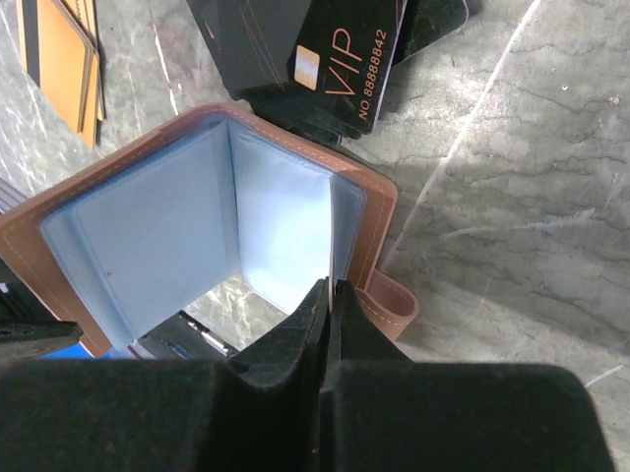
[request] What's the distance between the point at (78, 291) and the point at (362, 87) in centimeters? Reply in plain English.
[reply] That's roughly 12.9 centimeters.
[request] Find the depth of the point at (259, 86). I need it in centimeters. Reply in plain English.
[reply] Approximately 14.4 centimeters.
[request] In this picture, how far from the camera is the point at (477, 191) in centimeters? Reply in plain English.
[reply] Somewhere near 11.9 centimeters.
